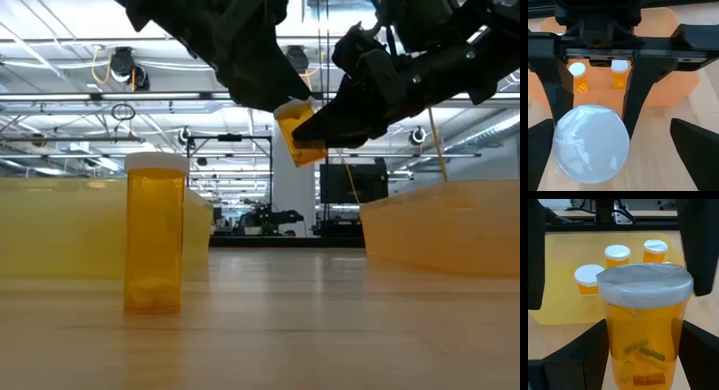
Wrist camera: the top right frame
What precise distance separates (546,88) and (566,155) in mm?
54

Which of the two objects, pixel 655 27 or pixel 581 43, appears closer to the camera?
pixel 581 43

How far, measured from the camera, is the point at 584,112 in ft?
0.327

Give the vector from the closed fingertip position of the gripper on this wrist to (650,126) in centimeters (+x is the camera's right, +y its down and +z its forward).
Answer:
(4.9, 3.0, 17.4)

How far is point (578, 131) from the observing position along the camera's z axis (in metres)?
0.097

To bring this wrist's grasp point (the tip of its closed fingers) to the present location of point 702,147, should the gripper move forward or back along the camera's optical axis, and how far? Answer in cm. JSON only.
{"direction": "back", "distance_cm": 2.4}

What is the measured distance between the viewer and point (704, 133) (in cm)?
8.9

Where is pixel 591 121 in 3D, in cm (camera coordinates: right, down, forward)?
(-1.9, 1.5, 9.9)

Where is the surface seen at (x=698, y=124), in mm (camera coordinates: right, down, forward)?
(116, 46, 289)

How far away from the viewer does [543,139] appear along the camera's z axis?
8.4 centimetres

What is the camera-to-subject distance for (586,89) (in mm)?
292

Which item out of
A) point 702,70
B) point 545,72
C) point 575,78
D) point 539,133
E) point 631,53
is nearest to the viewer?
point 539,133

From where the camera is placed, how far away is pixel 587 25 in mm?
110

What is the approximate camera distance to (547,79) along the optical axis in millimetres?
120

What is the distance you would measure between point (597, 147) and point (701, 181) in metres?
0.054

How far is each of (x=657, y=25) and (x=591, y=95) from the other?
0.216 metres

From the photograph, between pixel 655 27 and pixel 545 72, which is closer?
pixel 545 72

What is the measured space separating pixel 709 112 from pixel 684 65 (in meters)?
0.176

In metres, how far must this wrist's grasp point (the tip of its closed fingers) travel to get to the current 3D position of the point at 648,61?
0.048

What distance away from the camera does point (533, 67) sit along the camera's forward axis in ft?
0.378

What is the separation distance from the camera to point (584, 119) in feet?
0.323

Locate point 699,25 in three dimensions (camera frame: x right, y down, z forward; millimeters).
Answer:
(48, -45, 120)

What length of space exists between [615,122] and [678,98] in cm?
20.3

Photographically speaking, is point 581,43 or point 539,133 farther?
point 581,43

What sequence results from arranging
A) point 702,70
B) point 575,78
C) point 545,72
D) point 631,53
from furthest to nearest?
point 702,70 → point 575,78 → point 631,53 → point 545,72

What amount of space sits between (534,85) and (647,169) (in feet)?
0.678

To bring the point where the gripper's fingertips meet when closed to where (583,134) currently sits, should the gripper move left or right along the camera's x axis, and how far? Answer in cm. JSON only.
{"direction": "left", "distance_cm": 1.7}
